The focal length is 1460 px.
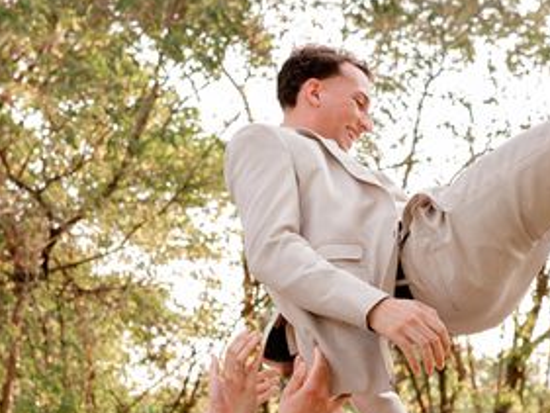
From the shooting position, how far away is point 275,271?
336 cm

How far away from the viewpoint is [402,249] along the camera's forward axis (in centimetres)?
356

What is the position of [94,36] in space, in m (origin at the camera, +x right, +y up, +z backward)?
(-1.30, 1.23, -10.76)

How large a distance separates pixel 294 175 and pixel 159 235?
7958 mm

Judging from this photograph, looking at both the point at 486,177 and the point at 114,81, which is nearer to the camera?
the point at 486,177

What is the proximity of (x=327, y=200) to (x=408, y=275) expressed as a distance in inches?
10.5

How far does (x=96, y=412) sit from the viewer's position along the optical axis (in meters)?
10.8

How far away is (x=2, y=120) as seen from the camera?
10657mm

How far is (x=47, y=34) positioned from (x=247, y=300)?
246 cm

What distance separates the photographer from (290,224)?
3.43m

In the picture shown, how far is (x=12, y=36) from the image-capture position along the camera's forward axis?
10409 millimetres

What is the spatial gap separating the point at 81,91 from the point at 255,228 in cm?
734

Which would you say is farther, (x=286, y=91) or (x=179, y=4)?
(x=179, y=4)

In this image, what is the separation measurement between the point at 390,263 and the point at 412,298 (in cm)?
14

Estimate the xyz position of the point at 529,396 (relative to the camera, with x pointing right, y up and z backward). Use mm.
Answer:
(1971, -1470, -11223)

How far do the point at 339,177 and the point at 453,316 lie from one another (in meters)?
0.44

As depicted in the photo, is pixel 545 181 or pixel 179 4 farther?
pixel 179 4

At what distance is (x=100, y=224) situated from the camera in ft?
36.7

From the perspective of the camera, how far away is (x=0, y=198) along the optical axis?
10715 mm

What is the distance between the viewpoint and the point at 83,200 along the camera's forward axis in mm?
11057

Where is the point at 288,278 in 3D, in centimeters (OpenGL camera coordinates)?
(3, -16, -332)
